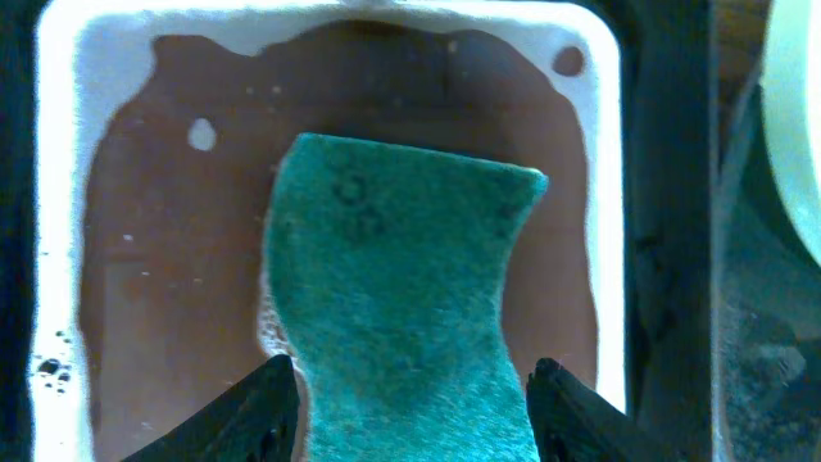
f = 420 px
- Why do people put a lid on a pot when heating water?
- It keeps the heat in so the water boils faster.
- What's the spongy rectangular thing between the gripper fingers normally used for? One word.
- Cleaning
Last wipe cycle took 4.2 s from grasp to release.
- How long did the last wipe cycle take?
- It took 4.2 s from grasp to release.
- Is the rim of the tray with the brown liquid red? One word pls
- White
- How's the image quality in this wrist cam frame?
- It's a bit soft and grainy, with fine detail smeared.
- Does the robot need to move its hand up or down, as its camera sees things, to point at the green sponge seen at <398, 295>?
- up
